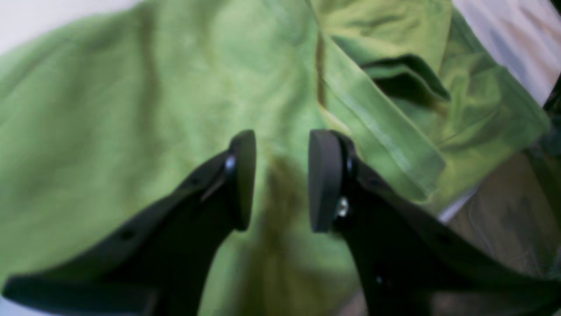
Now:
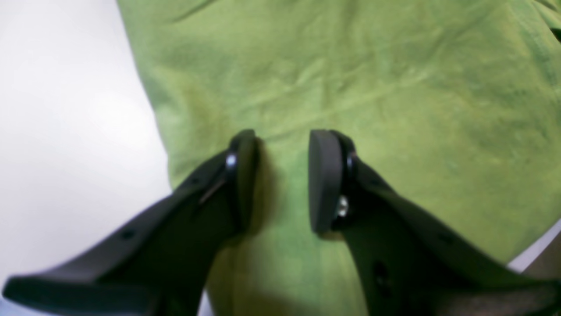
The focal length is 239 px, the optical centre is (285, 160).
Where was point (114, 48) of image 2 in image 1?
out of view
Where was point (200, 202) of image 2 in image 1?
on the gripper
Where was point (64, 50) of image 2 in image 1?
out of view
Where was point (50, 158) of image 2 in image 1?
out of view
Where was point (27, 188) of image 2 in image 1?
out of view
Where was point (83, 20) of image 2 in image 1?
out of view
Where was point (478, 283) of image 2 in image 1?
on the gripper
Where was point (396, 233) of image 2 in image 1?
on the gripper
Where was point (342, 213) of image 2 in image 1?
on the gripper
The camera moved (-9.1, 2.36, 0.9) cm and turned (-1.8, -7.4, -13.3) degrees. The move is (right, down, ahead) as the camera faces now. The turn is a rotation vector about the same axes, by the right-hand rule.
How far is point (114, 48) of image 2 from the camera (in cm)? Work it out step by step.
Match in image 1: out of view, so can't triangulate
Estimated depth ~ 12.4 cm
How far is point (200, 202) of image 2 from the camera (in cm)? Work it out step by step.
Match in image 1: it moves with the camera, so can't triangulate
Estimated depth ~ 7.8 cm
